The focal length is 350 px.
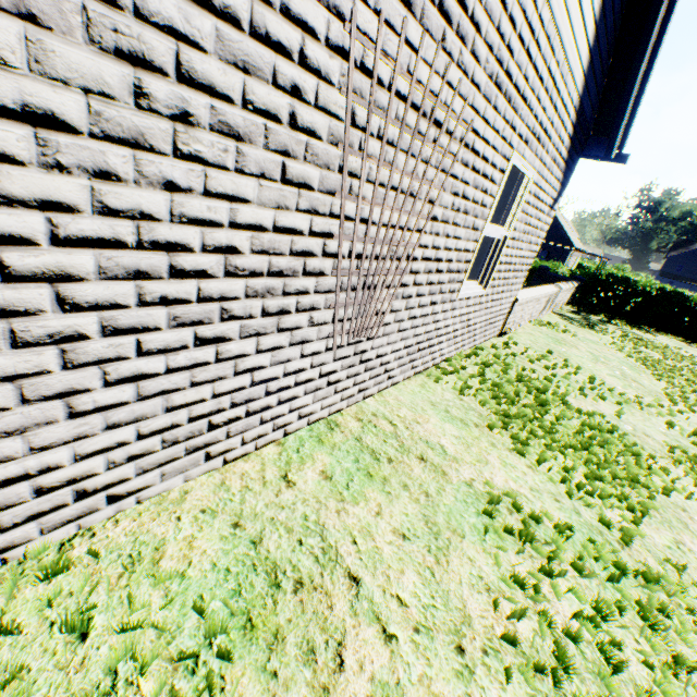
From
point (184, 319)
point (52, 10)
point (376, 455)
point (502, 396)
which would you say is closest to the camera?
point (52, 10)

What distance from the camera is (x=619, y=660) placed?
5.64ft

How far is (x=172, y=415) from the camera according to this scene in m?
1.79

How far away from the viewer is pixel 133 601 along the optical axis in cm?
136

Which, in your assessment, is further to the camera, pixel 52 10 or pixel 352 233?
pixel 352 233

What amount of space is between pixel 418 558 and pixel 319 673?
2.56ft

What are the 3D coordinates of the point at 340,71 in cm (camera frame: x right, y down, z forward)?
(-4, -131, 165)

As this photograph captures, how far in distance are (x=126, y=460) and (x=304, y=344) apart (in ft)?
3.83

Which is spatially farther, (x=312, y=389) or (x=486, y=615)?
(x=312, y=389)

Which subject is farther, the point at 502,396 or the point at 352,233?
the point at 502,396

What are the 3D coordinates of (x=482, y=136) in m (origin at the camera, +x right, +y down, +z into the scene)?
(1.14, -1.79, 2.95)

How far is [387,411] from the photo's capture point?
339cm

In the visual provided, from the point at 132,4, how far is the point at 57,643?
211 centimetres

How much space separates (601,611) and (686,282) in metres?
97.4

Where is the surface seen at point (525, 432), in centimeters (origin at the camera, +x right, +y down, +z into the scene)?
(183, 87, 360)

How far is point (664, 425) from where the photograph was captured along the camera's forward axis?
16.6 ft

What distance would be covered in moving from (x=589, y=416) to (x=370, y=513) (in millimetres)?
3726

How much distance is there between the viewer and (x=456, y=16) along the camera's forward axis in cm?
208

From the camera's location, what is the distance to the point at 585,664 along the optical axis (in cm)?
167

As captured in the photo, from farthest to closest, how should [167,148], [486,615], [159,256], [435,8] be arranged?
[435,8] > [486,615] > [159,256] > [167,148]

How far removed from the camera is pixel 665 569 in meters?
2.47

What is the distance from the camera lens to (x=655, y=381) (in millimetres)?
6922

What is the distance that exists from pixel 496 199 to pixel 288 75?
9.66ft
